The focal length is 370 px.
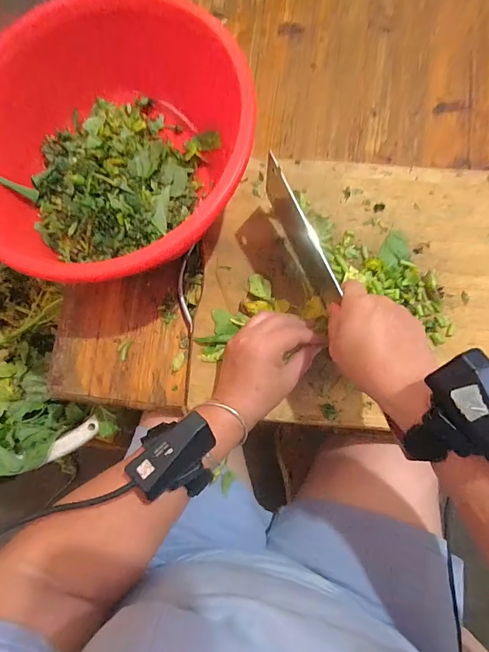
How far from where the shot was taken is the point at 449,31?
1.743 ft

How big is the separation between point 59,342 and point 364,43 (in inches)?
21.69

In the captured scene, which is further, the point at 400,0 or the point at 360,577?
the point at 400,0

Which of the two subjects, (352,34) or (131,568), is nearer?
(131,568)

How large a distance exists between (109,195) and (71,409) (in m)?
0.309

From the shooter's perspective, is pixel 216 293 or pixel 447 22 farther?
pixel 447 22

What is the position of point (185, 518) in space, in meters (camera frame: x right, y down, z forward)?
(-0.070, 0.227, 0.422)

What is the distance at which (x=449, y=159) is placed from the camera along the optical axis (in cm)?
49.2

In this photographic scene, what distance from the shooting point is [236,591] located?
28.2cm

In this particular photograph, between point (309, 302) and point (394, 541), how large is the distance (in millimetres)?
265

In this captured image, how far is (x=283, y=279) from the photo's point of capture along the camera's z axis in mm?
425

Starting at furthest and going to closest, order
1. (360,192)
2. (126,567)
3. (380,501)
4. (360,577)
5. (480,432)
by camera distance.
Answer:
(360,192), (380,501), (360,577), (126,567), (480,432)

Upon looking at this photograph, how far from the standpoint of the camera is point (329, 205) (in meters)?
0.452

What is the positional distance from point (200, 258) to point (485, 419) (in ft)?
1.040

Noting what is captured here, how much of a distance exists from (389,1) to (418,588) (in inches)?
28.37

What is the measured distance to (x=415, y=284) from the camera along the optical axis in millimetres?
426

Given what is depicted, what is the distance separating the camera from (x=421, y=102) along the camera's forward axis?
509mm

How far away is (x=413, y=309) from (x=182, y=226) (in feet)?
0.871

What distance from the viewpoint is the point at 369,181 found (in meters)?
0.459

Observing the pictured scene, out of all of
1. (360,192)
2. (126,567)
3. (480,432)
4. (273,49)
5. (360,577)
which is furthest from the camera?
(273,49)

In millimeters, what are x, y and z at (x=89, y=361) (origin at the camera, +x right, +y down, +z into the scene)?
(-177, 42, 417)

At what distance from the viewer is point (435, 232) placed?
45.2 centimetres

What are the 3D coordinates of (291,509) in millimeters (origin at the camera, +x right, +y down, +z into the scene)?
(59, 232, 459)
